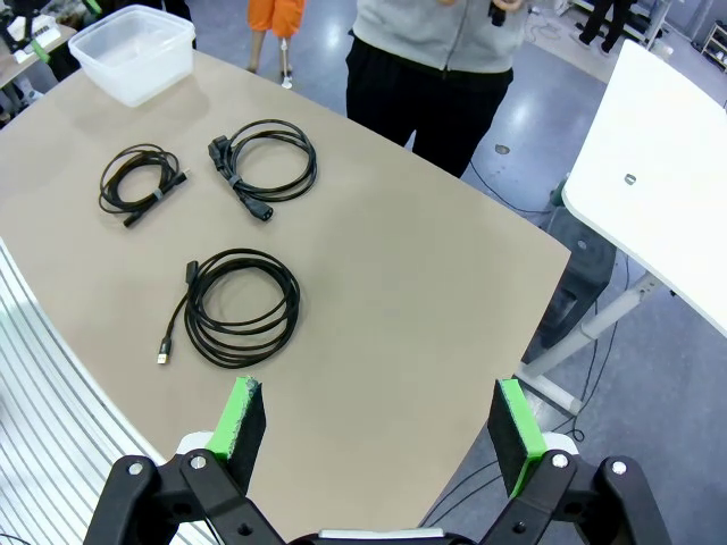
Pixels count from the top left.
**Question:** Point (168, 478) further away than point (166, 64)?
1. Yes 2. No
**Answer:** 2

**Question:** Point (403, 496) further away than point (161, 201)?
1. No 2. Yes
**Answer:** 1

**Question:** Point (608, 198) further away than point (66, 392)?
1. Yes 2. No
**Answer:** 1

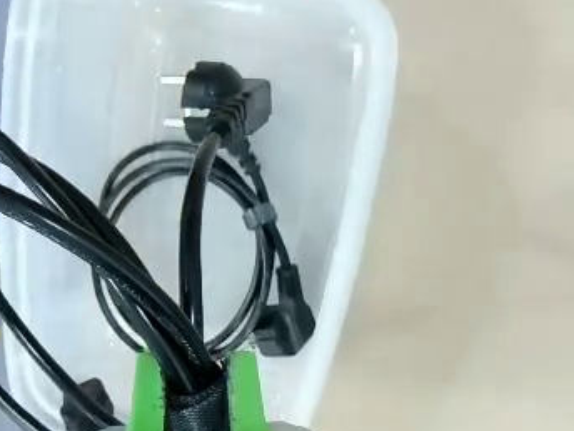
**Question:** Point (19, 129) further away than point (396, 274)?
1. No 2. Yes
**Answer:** 1

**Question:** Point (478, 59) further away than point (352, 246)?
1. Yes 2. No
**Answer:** 1

